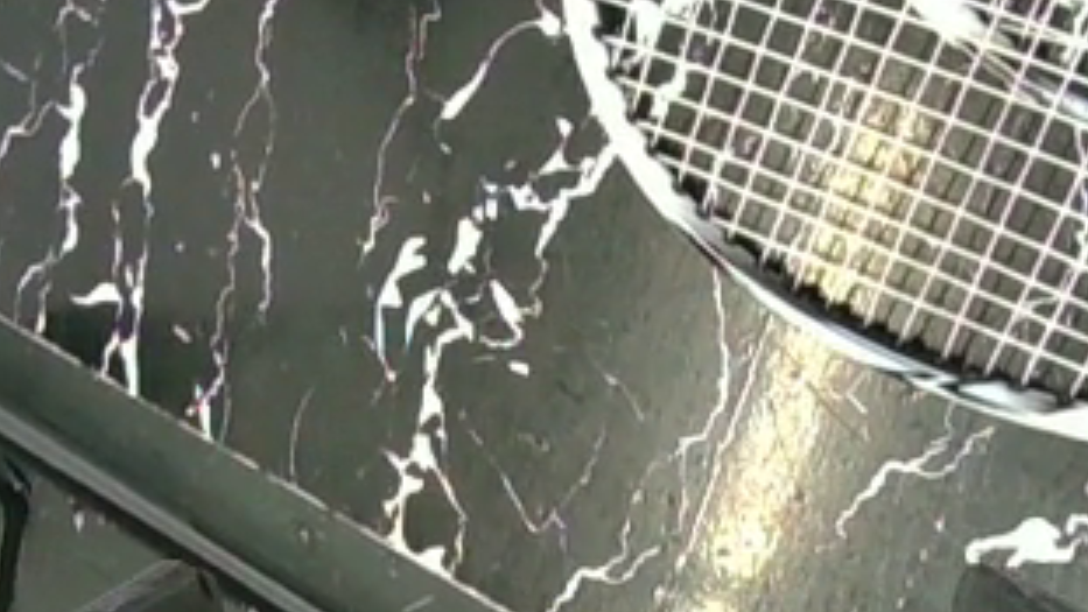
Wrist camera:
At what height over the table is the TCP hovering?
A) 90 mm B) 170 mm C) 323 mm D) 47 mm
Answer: B)
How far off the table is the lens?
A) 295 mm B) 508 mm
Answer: A)
